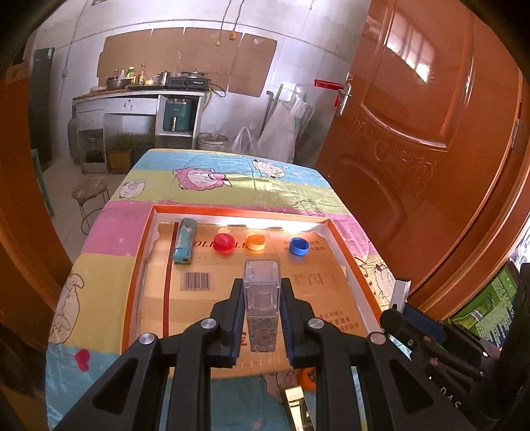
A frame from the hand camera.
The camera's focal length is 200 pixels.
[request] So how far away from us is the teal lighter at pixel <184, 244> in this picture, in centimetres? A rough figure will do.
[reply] About 25 cm from the camera.
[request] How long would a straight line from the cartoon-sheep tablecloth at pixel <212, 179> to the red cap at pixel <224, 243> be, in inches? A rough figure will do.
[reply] Straight line: 8 in.
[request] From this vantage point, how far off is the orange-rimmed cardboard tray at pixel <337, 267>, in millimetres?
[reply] 306 mm from the camera.
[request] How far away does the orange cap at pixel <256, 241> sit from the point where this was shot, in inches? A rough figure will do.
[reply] Roughly 12 in.
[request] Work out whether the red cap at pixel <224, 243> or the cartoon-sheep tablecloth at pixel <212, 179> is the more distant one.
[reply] The cartoon-sheep tablecloth sits farther back.
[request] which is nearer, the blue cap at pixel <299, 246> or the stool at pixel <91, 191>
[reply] The blue cap sits closer.
